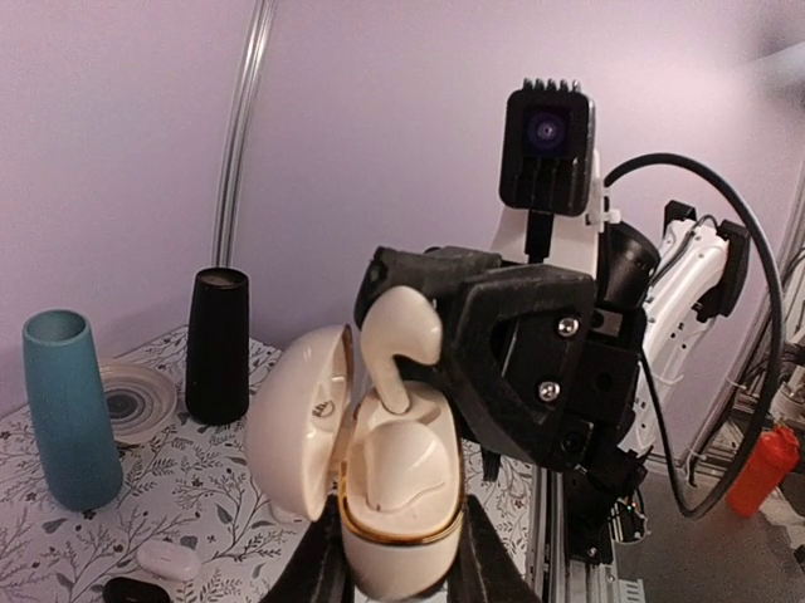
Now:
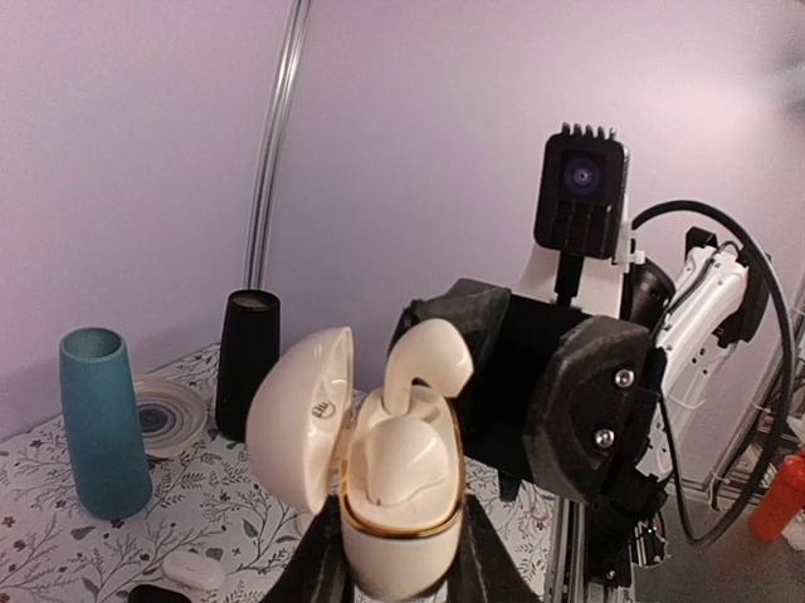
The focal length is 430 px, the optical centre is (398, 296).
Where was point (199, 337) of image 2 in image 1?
[167, 318]
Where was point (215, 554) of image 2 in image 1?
[190, 542]
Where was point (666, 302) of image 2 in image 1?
[651, 272]
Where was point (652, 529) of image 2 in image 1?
[631, 506]
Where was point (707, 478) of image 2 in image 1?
[683, 454]
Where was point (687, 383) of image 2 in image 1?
[666, 358]
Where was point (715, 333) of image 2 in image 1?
[694, 308]
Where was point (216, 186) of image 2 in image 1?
[183, 164]
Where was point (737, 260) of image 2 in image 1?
[717, 234]
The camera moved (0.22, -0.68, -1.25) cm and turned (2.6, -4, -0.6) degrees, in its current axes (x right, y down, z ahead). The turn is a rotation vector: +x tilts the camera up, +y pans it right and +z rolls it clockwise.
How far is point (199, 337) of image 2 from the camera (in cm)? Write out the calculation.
Same point in image 1: (167, 318)
Lens distortion: too large to triangulate
Depth ≈ 78.6 cm
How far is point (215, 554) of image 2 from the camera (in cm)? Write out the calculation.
Same point in image 1: (190, 542)
Lens distortion: too large to triangulate
Depth ≈ 38.3 cm
